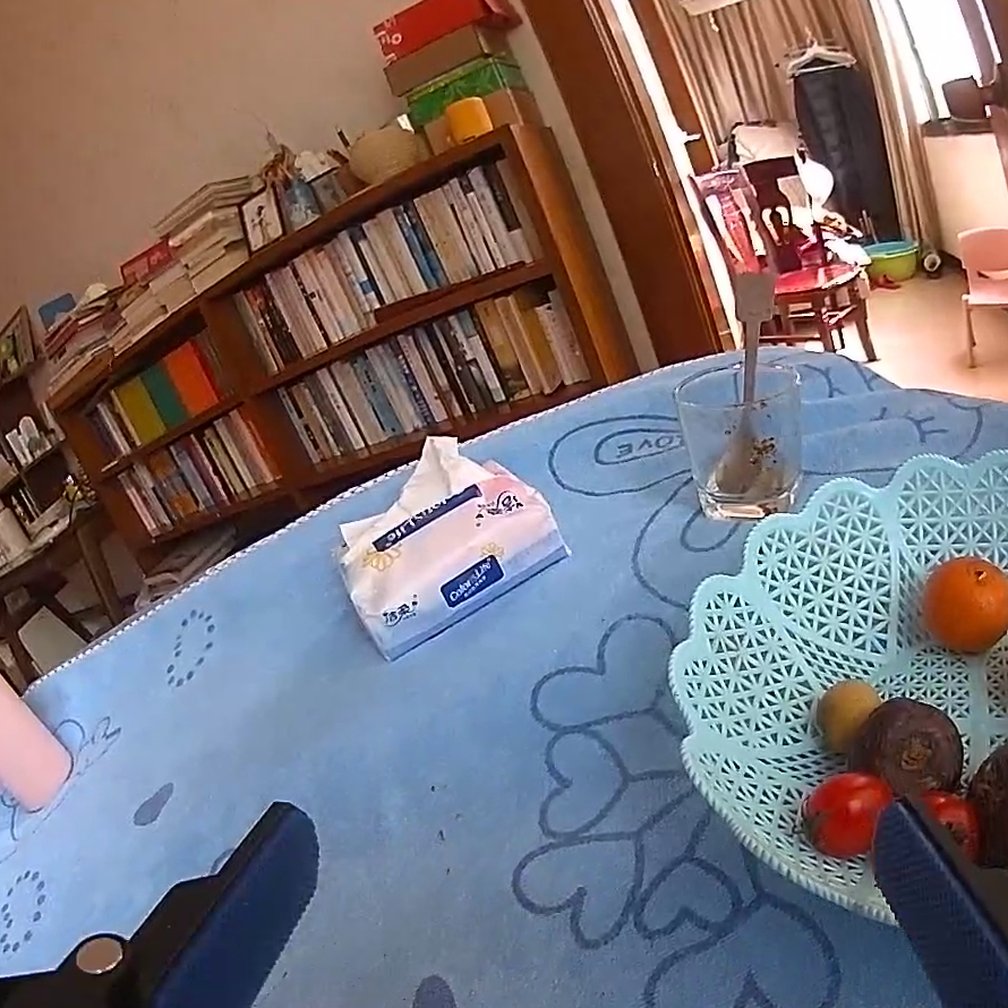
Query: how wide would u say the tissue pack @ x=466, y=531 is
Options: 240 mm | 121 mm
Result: 121 mm
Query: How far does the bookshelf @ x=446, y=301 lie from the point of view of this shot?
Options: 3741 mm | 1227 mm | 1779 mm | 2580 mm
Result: 1227 mm
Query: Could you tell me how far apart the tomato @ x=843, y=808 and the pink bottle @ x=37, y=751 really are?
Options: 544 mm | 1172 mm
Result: 544 mm
